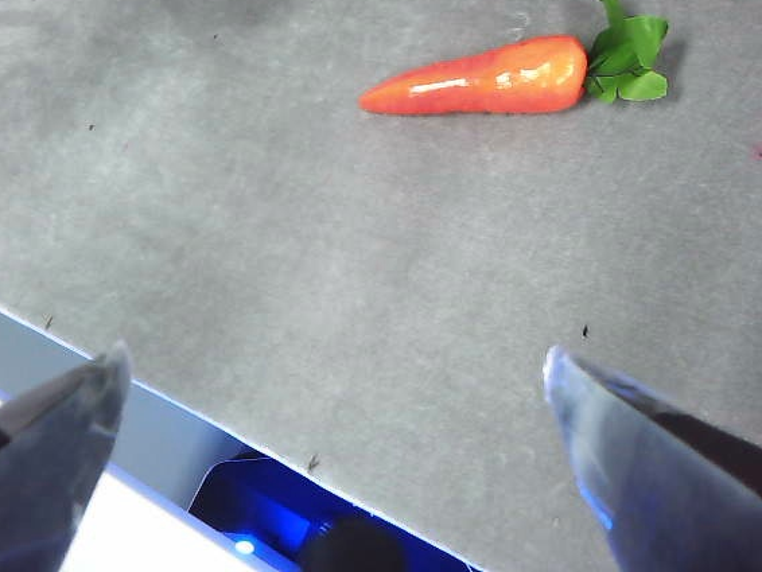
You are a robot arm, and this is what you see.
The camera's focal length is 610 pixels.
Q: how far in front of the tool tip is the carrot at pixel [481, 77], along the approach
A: 25.4cm
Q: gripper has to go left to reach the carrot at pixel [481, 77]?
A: no
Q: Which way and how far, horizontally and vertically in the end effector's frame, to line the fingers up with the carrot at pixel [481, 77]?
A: 8.2cm to the right, then 3.6cm up
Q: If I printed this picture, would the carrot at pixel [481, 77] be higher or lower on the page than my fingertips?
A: higher
